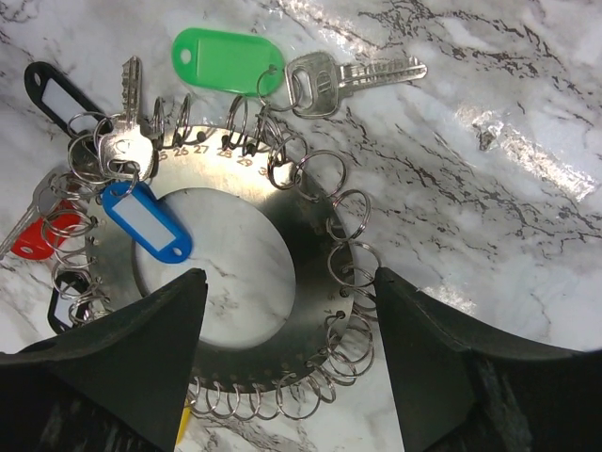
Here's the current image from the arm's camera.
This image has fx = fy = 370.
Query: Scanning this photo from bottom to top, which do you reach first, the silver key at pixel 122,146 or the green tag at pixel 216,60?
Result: The silver key
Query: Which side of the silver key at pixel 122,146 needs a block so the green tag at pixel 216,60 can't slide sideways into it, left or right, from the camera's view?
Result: Right
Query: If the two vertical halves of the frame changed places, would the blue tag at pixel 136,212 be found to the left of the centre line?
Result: No
